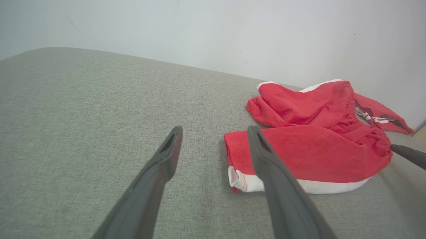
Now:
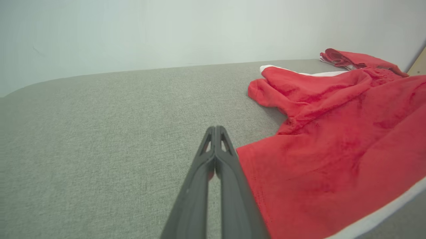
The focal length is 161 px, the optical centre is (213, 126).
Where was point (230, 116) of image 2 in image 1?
[221, 122]
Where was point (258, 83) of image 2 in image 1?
[257, 100]
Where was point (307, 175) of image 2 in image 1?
hidden
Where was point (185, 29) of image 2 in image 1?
[209, 34]
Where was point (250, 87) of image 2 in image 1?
[250, 101]
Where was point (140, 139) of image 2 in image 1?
[131, 119]
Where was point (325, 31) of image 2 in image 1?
[344, 69]
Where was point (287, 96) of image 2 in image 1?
[282, 116]
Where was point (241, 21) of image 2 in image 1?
[264, 40]
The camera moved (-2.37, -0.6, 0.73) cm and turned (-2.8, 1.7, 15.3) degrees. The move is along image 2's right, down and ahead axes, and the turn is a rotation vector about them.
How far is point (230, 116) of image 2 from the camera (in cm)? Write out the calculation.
In image 1: (221, 122)
Lens distortion: small
With the camera's turn undone = (221, 122) rotated by (2.8, -1.7, -15.3) degrees = (214, 113)
Parallax in x = 214 - 230 = -16 px
Pixels from centre = 214 - 213 = 1 px
Depth = (focal length * move right - pixels from centre * move ahead) / parallax = (161 * (-2.37) - 1 * 0.73) / (-16) = (-381.57 - 0.73) / (-16) = -382.3 / (-16) = 23.9 cm
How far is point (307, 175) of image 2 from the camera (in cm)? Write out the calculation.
In image 1: hidden, so can't triangulate
Estimated depth ~ 16.5 cm
